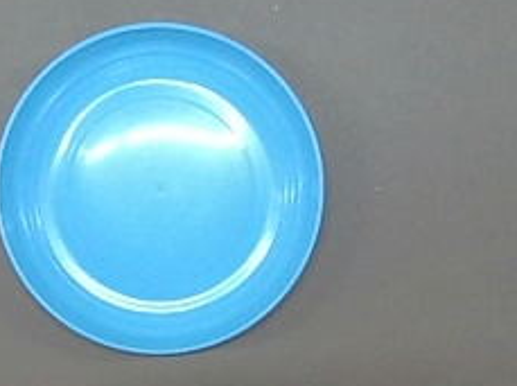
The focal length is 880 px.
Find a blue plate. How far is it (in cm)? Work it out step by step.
Location: (161, 168)
Opposite edges: (159, 23), (159, 353)
Size in pixels = 353 − 23 = 330 px
Real size ≈ 19.7 cm
Distance from the camera = focal length × real size / size in pixels = 880 × 19.7 / 330 = 52.5 cm
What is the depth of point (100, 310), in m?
0.54
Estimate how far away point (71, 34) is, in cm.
53.9
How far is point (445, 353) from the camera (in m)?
0.56
